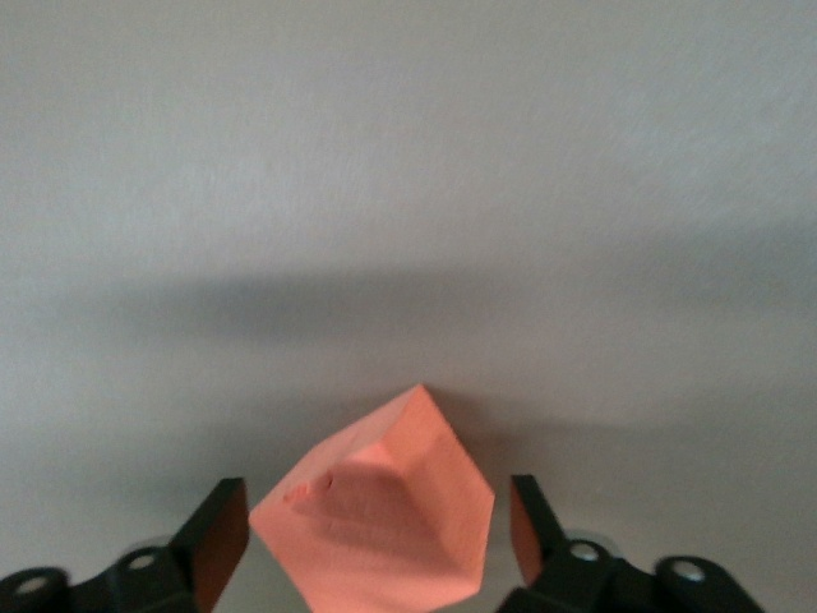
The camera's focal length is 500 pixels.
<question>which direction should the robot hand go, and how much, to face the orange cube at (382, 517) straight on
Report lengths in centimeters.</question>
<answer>0.2 right / 0.3 down</answer>
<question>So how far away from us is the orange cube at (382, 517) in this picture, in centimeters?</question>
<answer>15.2</answer>
